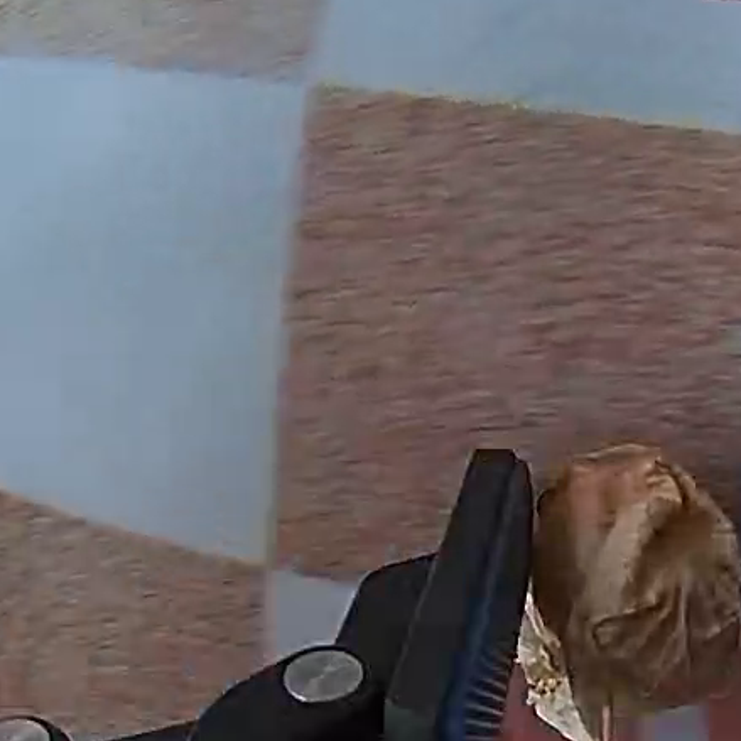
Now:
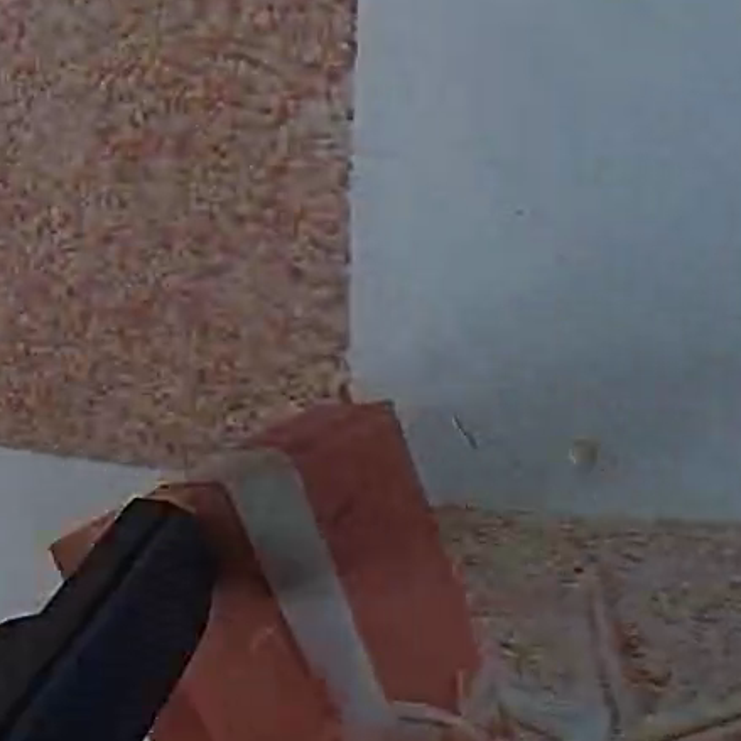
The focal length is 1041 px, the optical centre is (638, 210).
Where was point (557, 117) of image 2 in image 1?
out of view
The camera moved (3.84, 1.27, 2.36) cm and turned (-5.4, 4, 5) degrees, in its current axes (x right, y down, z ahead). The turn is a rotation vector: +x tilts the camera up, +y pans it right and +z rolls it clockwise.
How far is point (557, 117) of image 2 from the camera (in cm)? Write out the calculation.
Match in image 1: out of view, so can't triangulate
Estimated depth ~ 10.4 cm
